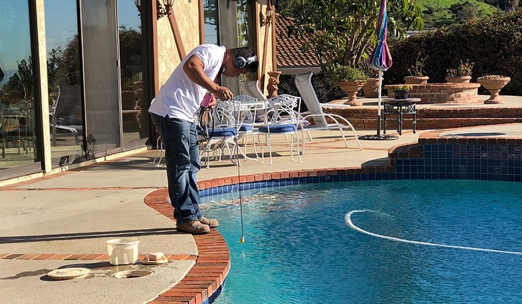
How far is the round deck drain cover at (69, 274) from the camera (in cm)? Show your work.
Edges: (47, 275), (90, 271)
Actual size ≈ 24.8 cm
Apparent size = √((90 - 47)² + (275 - 271)²) = 43 px
Focal length ≈ 720 px
Distance from the camera = focal length × actual size / apparent size = 720 × 24.8 / 43 = 415.3 cm
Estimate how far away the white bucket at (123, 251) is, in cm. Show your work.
Edges: (107, 250), (138, 250)
Actual size ≈ 18.6 cm
Apparent size = 138 - 107 = 31 px
Distance from the camera = focal length × actual size / apparent size = 720 × 18.6 / 31 = 432.0 cm
